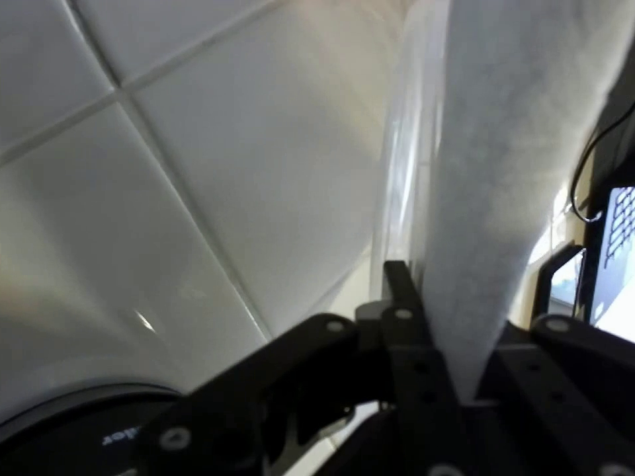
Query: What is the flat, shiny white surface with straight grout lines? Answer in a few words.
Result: White ceramic tiles
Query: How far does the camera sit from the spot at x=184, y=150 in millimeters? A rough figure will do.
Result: 199
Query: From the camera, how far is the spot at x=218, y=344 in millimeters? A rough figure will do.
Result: 246
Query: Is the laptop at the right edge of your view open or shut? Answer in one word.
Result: Open
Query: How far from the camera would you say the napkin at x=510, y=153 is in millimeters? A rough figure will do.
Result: 111
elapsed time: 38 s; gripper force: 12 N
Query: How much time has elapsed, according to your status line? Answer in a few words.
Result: 38 seconds
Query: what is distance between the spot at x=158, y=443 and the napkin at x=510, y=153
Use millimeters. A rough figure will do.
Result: 94
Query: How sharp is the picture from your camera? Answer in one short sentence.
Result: The picture is somewhat soft and blurry.
